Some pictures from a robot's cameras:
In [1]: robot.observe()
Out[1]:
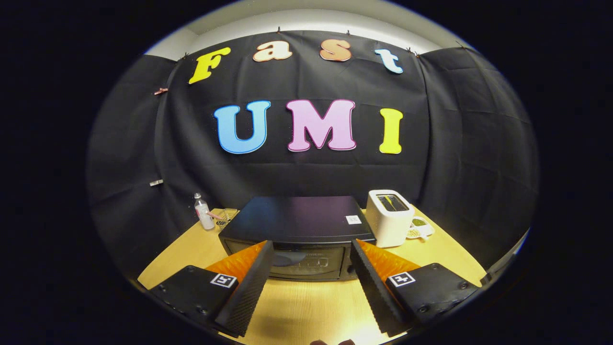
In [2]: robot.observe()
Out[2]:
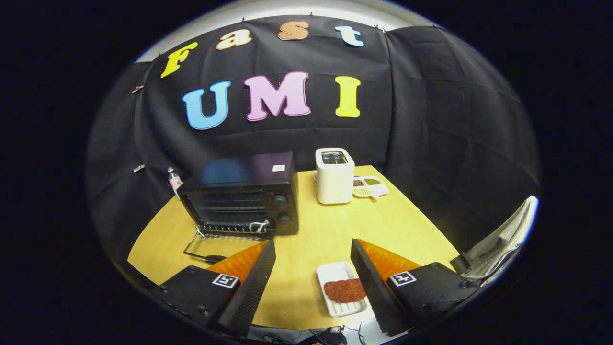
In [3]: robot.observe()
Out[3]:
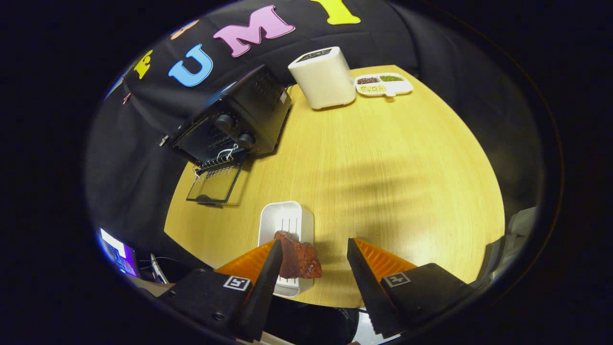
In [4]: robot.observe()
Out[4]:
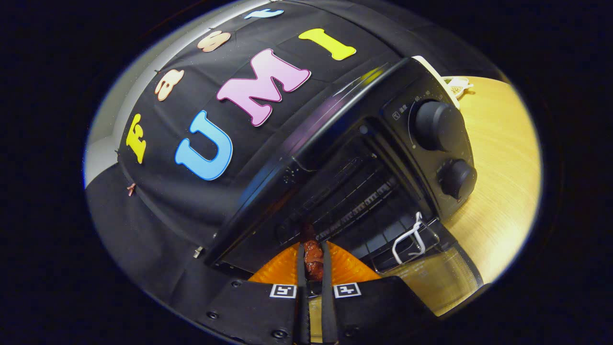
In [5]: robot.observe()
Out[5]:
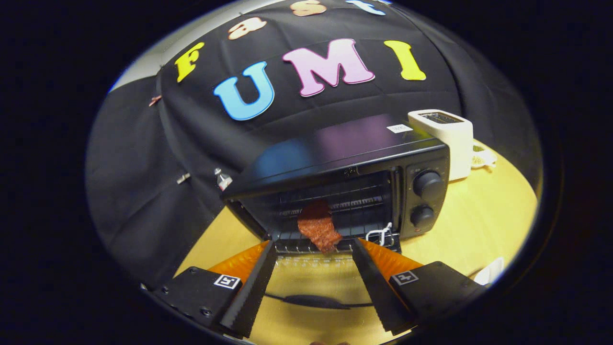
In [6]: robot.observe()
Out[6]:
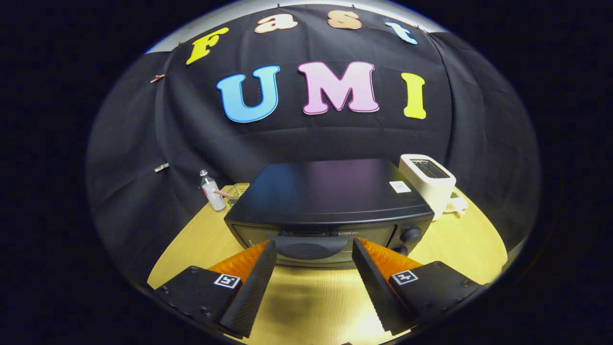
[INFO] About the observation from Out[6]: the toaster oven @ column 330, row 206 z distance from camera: 0.22 m
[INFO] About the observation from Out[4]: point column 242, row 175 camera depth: 0.66 m
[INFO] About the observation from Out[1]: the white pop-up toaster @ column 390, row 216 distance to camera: 0.40 m
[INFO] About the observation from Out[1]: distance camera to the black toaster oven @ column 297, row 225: 0.32 m
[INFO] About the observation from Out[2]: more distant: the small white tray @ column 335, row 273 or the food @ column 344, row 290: The small white tray
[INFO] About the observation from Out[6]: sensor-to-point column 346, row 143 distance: 0.70 m
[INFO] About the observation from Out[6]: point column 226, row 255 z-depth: 0.34 m
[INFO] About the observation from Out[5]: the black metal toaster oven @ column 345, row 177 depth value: 0.15 m
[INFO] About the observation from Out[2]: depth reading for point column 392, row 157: 1.00 m
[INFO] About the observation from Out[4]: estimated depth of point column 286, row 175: 0.08 m
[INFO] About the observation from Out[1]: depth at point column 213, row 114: 0.67 m
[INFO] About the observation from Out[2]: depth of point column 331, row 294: 0.20 m
